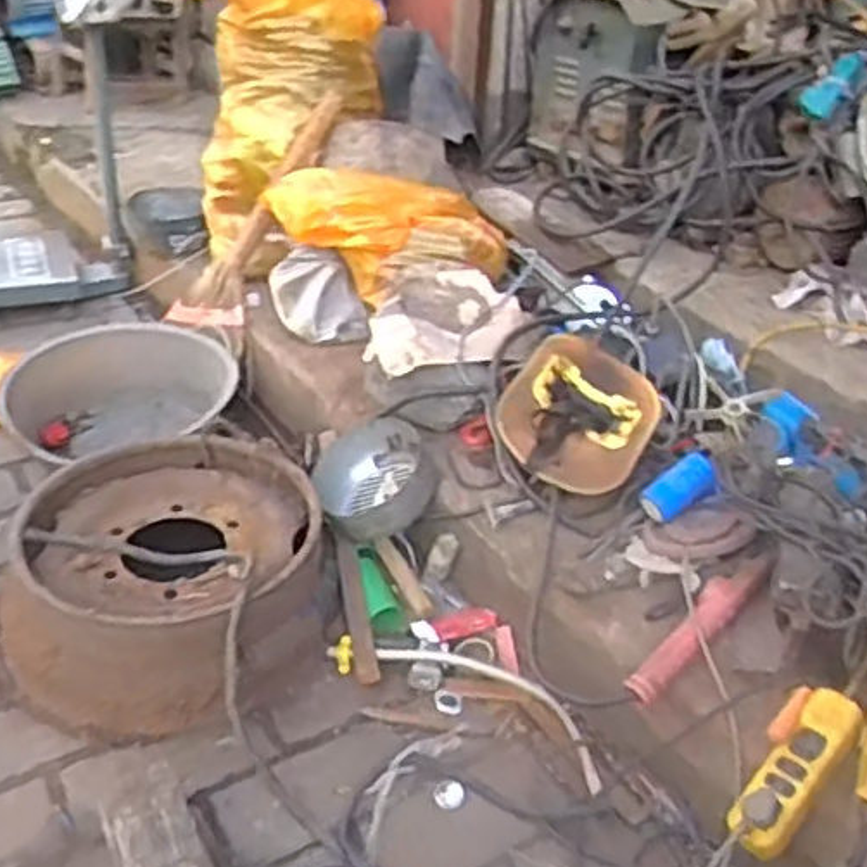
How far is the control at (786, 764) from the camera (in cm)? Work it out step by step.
Edge pixels: (840, 693), (740, 847)
Actual span ≈ 19.3 cm
Span in the image = sqrt((840 - 740)^2 + (847 - 693)^2) = 184 px
Focal length ≈ 990 px
Distance = focal length * actual span / span in the image = 990 * 19.3 / 184 = 103.8 cm
